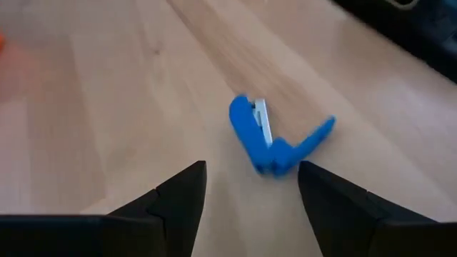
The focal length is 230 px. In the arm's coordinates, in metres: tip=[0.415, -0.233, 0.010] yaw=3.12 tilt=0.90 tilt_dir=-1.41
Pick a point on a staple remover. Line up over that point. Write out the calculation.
Staple remover: pixel (269, 137)
Going straight down, the gripper lands at: (256, 182)
Gap right in the picture: about 0.010 m
Gap up in the picture: about 0.022 m
Picture right, in the arm's axes = (cos(yaw), sin(yaw)) = (cos(3.12), sin(3.12)) = (-1.000, 0.022)
Picture up, in the arm's axes = (-sin(yaw), cos(yaw)) = (-0.022, -1.000)
Move = gap right * picture right + gap up * picture up = 0.010 * (-1.000, 0.022) + 0.022 * (-0.022, -1.000) = (-0.010, -0.022) m
New position = tip + move = (0.415, -0.233) + (-0.010, -0.022) = (0.405, -0.255) m
Distance to move = sqrt((-0.010)^2 + (-0.022)^2) = 0.024 m
Lined up before the move (within 0.02 m)? 0.024 >= 0.02, so no
